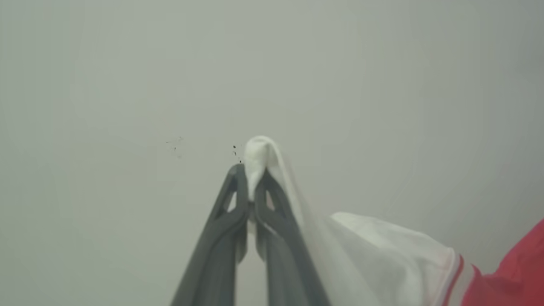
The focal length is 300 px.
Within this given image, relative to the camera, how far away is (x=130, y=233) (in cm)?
43.0

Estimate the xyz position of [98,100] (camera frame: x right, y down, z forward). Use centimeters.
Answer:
(-24.3, -7.4, 40.1)

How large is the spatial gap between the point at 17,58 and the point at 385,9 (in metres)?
0.526

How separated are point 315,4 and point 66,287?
549 mm

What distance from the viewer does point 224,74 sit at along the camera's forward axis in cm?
41.9

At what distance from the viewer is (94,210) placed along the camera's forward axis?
41.9cm

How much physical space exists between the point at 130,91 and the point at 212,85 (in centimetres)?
11.5

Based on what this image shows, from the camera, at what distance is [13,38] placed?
374 millimetres

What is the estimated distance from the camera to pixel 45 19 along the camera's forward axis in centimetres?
37.9

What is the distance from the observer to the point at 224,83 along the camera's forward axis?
1.381 feet

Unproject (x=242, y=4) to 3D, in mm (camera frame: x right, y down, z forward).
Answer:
(-41, -212, 414)

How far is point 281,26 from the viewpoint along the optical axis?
42.4 centimetres

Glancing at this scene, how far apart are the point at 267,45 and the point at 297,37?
0.150ft

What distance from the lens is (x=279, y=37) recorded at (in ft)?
1.392

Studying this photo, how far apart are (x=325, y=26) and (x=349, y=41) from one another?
0.041 m

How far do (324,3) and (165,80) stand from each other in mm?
254

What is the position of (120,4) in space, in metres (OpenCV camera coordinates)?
(-0.209, -0.205, 0.392)

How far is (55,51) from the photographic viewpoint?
38.4 centimetres

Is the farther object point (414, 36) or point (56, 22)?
point (414, 36)
